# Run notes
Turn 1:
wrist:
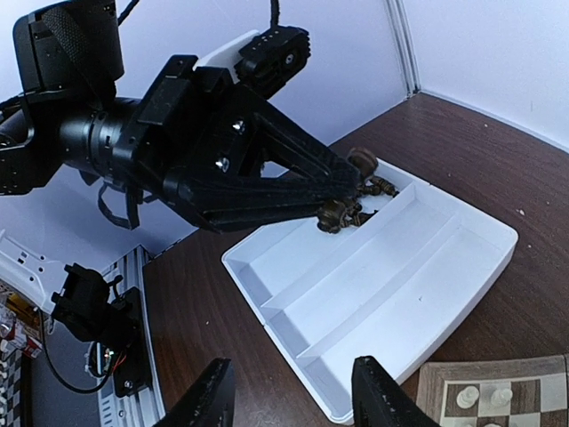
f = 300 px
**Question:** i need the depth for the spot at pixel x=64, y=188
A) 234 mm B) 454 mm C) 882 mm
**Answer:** B)

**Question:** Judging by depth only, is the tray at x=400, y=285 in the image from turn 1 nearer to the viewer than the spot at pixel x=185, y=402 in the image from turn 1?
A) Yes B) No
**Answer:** B)

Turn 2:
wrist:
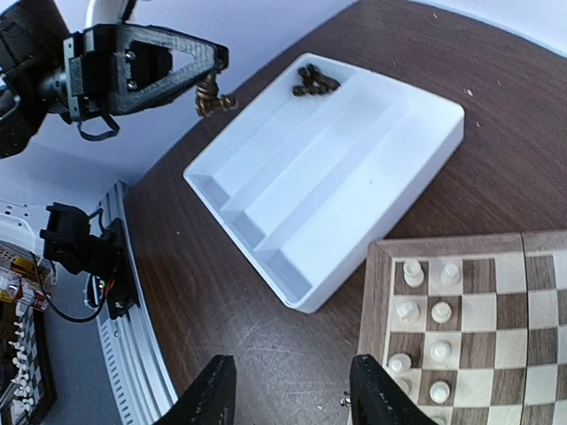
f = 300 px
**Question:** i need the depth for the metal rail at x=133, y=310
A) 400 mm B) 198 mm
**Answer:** A)

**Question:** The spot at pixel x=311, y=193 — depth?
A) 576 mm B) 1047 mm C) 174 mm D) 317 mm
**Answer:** D)

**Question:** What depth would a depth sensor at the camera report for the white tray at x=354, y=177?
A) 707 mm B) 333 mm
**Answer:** B)

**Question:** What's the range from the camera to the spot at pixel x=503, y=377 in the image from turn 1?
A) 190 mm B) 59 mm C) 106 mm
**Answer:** A)

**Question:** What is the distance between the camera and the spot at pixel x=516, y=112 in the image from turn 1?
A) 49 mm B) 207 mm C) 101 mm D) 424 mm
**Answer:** D)

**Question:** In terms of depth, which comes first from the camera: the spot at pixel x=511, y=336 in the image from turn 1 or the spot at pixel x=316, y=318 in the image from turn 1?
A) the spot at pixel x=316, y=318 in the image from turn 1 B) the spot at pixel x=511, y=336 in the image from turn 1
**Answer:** B)

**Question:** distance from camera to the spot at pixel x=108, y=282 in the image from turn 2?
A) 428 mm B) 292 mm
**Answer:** A)

